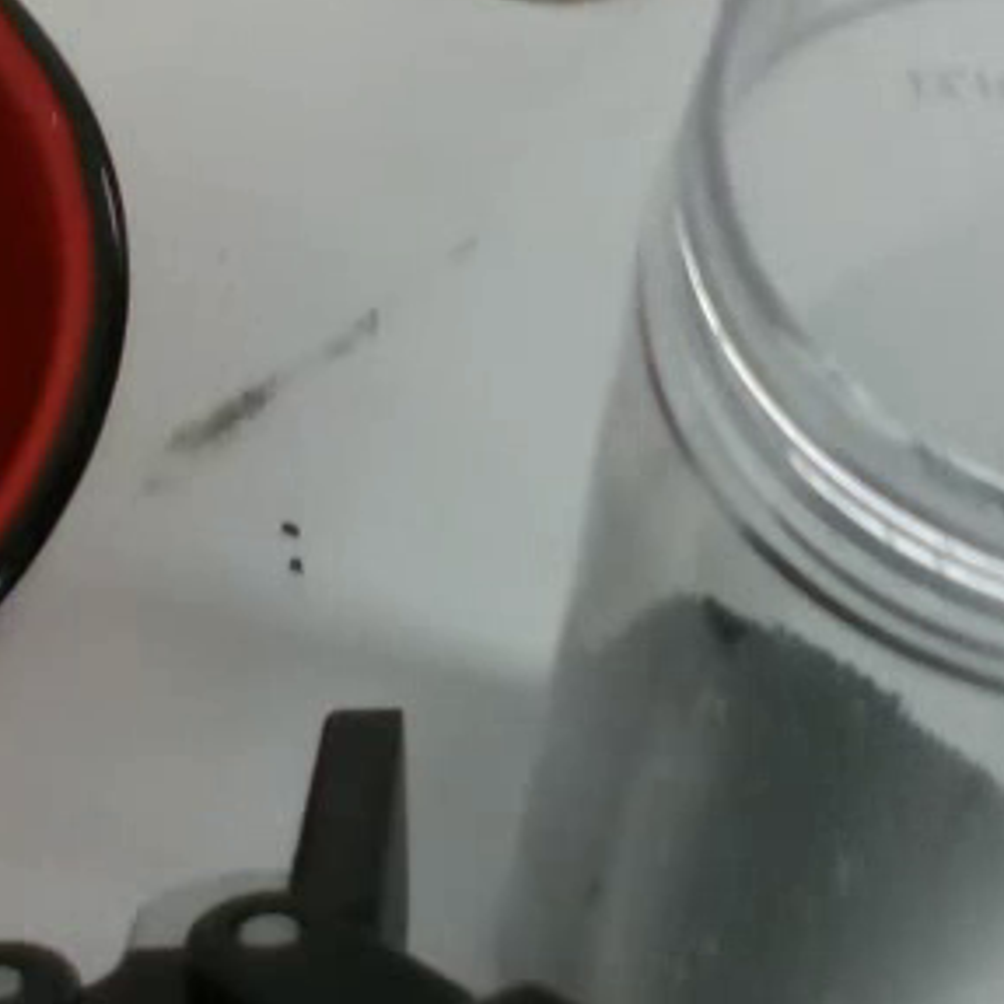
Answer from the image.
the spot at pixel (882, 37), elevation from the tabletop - 17.3 cm
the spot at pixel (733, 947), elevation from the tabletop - 8.9 cm
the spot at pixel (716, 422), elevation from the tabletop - 16.6 cm
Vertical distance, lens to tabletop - 29.0 cm
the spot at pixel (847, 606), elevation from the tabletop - 15.9 cm
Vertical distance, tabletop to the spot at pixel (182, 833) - 0.0 cm
